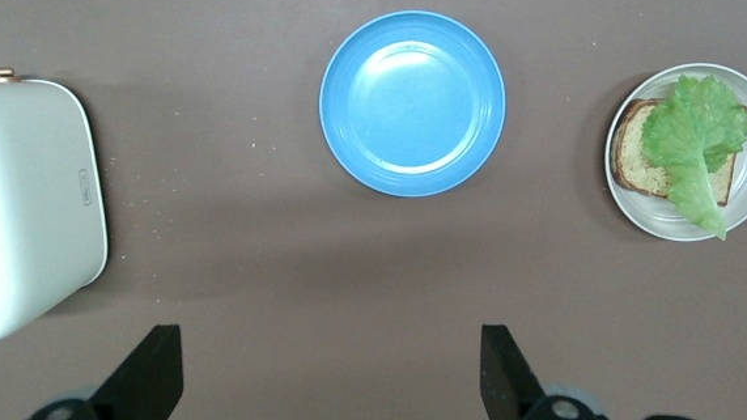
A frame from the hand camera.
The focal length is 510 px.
Which way, right or left, would I slide the gripper in a photo edit to move it toward the toaster located at (25, 236)? Answer in JSON.
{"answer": "left"}

Suppose the image is mirrored so that its top and bottom trade places. Is the toaster located at (25, 236) then on the left or right side? Answer in JSON.
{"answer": "left"}

